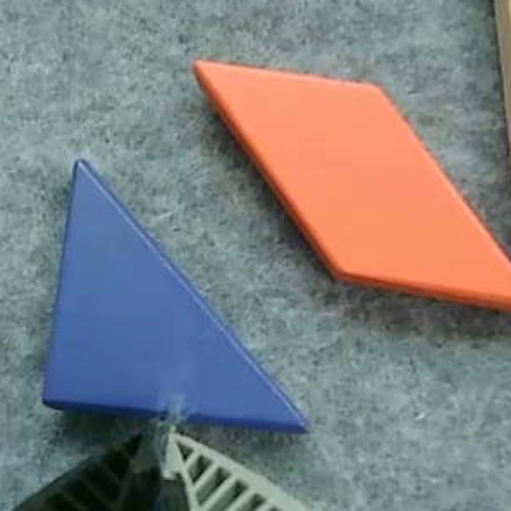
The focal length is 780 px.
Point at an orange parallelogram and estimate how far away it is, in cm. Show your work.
Location: (360, 188)
Opposite edges: (303, 233), (422, 143)
Size in pixels = √((422 − 303)² + (233 − 143)²) = 149 px
Actual size ≈ 2.6 cm
Distance from the camera = focal length × actual size / size in pixels = 780 × 2.6 / 149 = 13.6 cm
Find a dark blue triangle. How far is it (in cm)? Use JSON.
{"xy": [138, 338], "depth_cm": 13.3}
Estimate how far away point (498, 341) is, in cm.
13.7
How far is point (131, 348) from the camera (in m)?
0.13
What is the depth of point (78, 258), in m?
0.14
